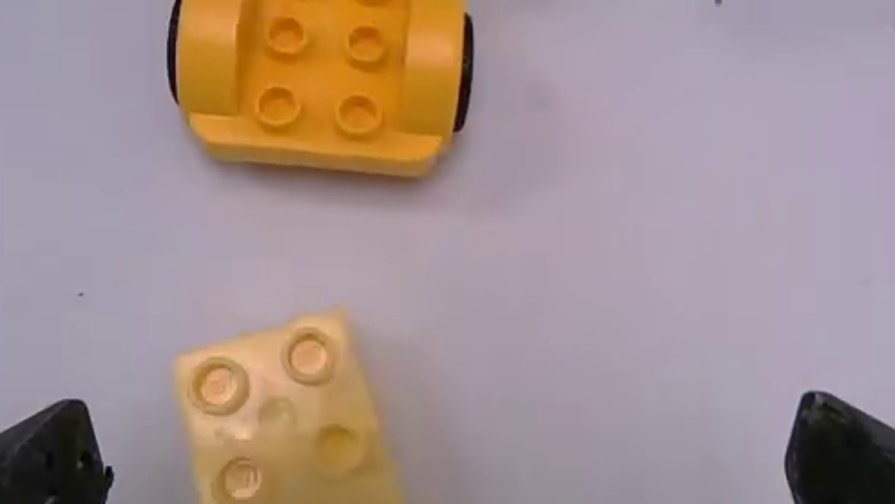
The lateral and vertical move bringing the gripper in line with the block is 0.026 meters left and 0.024 meters down.
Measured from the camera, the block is 0.120 meters away.
